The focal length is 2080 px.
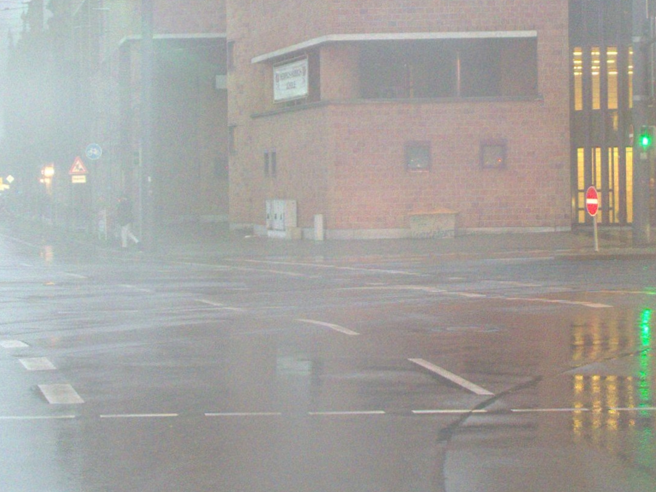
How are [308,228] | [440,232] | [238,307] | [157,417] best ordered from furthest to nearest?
1. [308,228]
2. [440,232]
3. [238,307]
4. [157,417]

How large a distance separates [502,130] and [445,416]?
5260 centimetres

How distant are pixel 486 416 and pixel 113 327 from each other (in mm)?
65563

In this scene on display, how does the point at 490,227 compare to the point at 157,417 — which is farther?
the point at 490,227

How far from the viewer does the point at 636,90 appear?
6596cm

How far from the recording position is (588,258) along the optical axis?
41.9 m

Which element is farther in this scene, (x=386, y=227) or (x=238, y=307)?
(x=386, y=227)

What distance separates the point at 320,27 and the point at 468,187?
8032 millimetres

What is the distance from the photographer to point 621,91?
6613 cm

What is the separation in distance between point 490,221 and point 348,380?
7.15m

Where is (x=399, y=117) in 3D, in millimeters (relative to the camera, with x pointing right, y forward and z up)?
(2287, 66672, 4096)

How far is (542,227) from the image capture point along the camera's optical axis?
66.4 meters

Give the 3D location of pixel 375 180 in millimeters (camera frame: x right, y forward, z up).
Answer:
(1544, 66761, 2085)

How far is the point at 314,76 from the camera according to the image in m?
72.3

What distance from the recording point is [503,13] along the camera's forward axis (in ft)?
218

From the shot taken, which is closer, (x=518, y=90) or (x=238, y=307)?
(x=238, y=307)

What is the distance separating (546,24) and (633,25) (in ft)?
9.09

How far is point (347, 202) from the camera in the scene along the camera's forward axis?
220ft

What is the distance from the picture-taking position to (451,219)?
6515cm

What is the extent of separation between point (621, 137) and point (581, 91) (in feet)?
6.37

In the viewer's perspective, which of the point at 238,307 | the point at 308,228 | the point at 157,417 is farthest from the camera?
the point at 308,228

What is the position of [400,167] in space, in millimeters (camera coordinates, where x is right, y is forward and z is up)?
(2338, 66679, 2502)

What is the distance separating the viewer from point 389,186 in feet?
219
